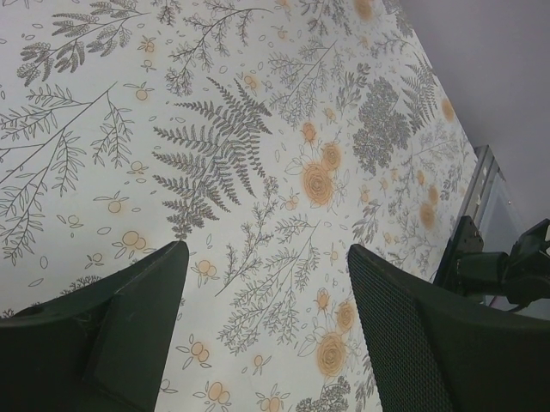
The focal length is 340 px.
What distance is pixel x=516, y=322 from the camera at, in centimetres? about 6.4 cm
What distance is pixel x=61, y=214 from the camera at, in centimetres? about 21.0 cm
What distance is pixel x=75, y=323 from the camera at, in centimetres? about 6.6 cm
What distance is pixel x=196, y=205 from the camera at, in centimetres? about 26.7 cm
What distance is pixel x=107, y=273 from the camera at, in centimetres? about 22.2 cm
What distance is pixel x=96, y=354 from the camera at, in centimetres? about 7.4 cm
